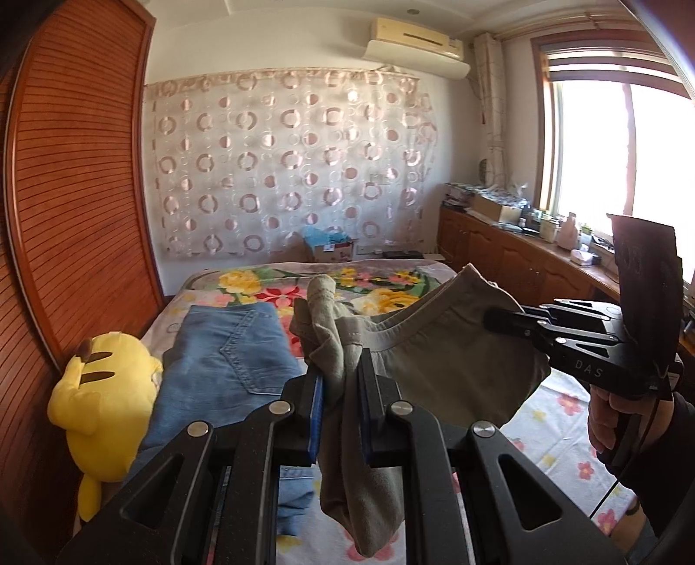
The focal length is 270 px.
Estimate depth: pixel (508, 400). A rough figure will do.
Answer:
15 cm
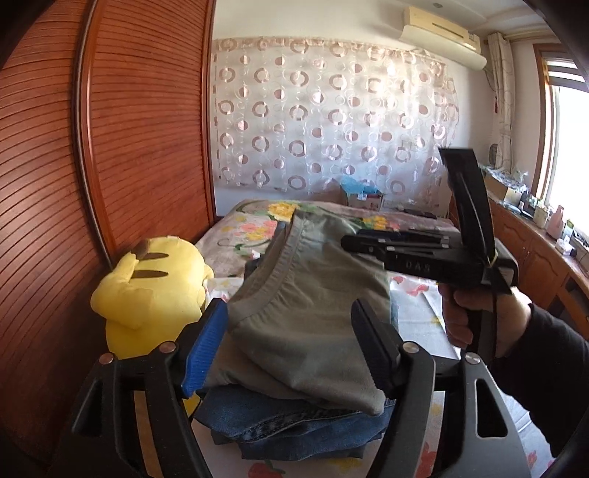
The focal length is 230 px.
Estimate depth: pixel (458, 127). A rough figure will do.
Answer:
154 cm
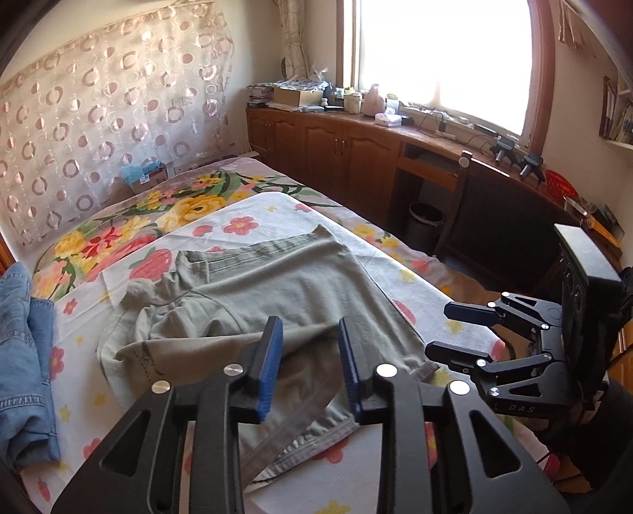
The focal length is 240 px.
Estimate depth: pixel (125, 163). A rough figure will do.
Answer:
143 cm
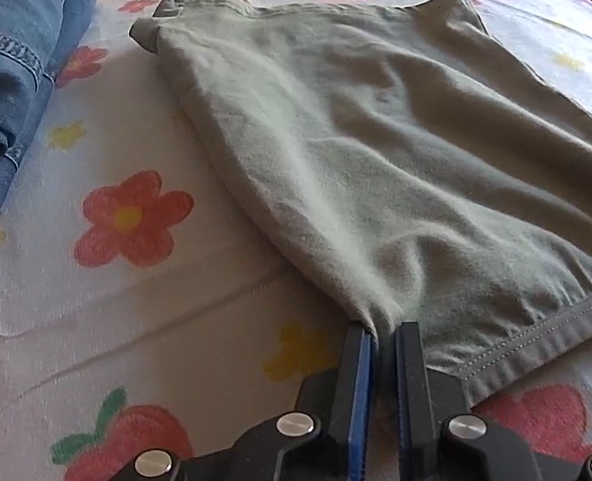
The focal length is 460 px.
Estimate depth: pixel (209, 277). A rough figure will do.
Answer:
18 cm
